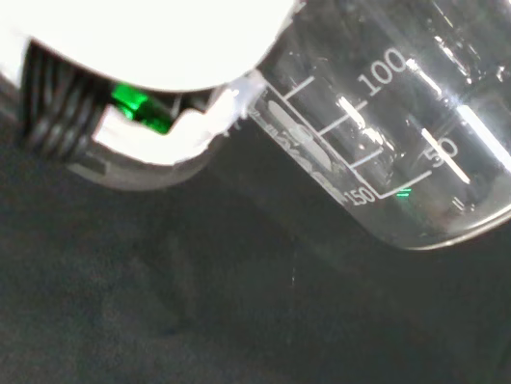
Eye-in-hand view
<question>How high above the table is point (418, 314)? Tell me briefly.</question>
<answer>Relative to the table, the height of point (418, 314) is 0.000 meters.</answer>
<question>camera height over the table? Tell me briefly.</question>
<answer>The lens's height over the table is 0.251 meters.</answer>
